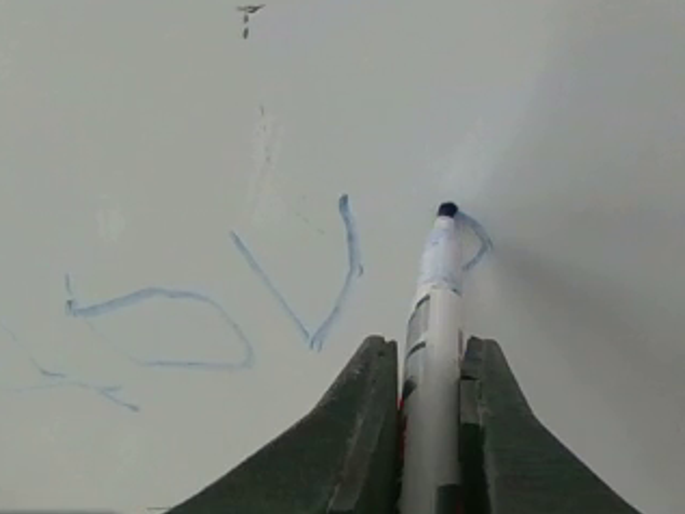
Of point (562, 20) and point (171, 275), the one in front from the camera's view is point (562, 20).
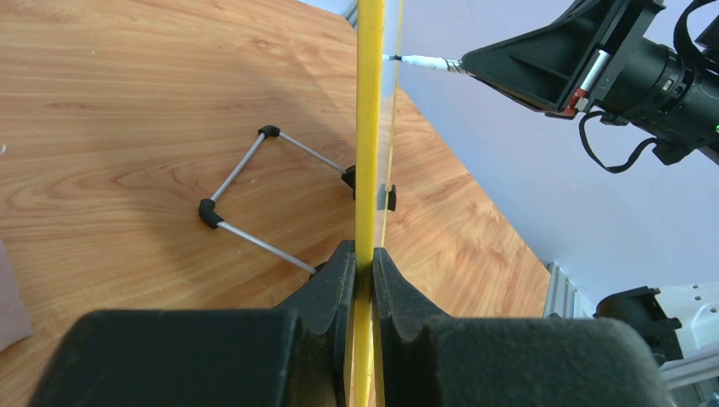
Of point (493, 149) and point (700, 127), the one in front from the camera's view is point (700, 127).
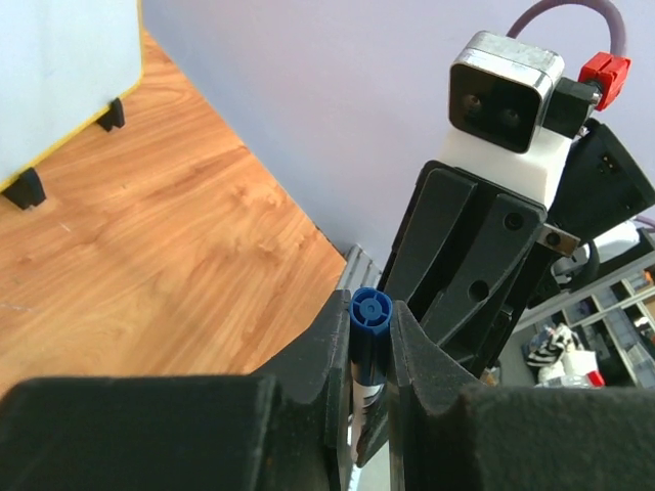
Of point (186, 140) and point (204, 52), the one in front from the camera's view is point (186, 140).
